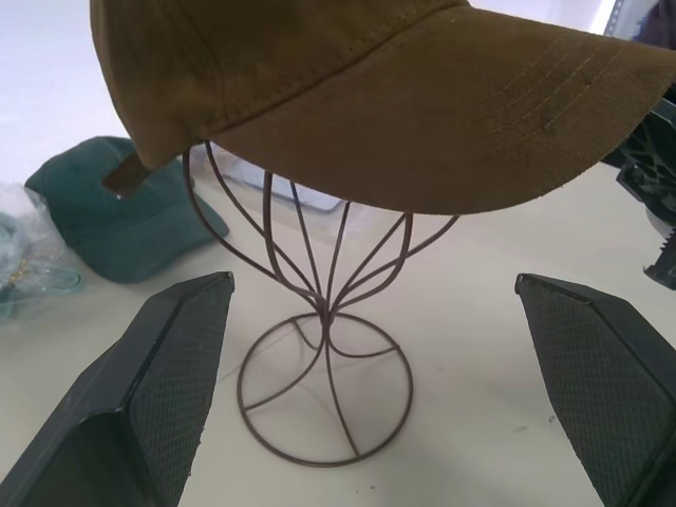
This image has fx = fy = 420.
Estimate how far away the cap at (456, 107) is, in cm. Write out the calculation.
Real size: about 17.0 cm
Edges: (115, 107), (652, 107)
Size in the image = 652 - 115 = 537 px
Distance from the camera = focal length * real size / size in the image = 420 * 17.0 / 537 = 13.3 cm
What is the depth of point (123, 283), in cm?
44.1
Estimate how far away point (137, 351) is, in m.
0.065
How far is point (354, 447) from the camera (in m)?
0.316
